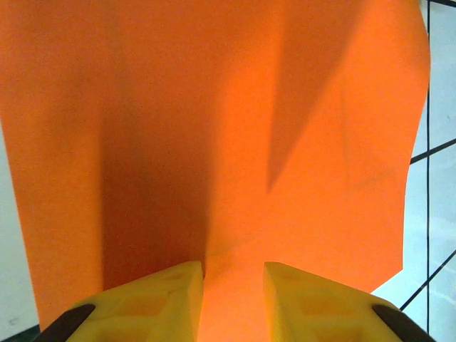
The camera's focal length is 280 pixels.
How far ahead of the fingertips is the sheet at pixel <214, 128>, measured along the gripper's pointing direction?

2.3 centimeters

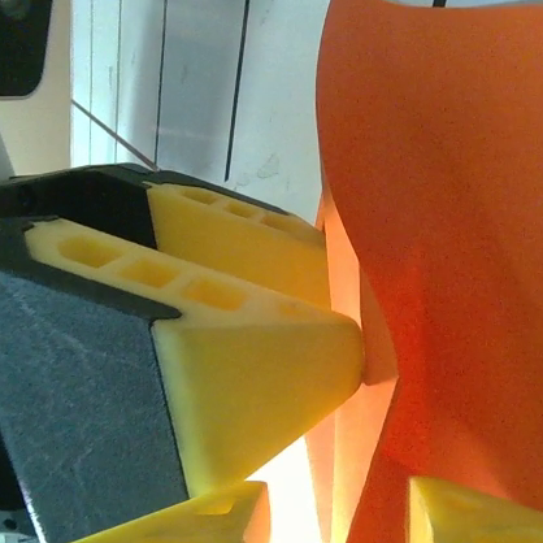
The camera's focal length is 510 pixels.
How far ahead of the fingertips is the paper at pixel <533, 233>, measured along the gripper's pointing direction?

2.0 centimeters

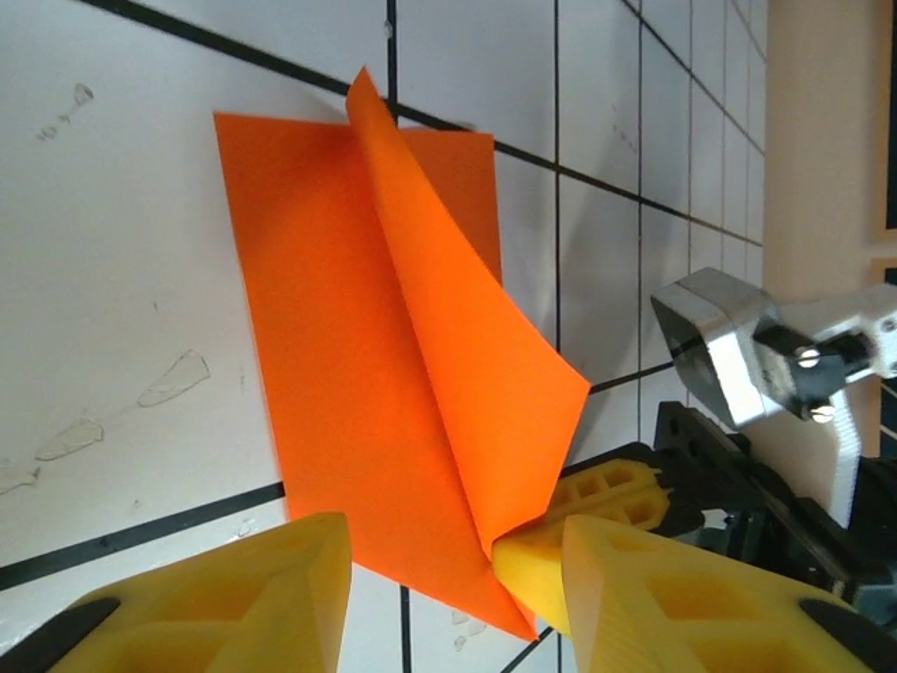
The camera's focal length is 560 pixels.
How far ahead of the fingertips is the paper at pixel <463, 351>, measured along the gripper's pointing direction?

5.5 centimeters

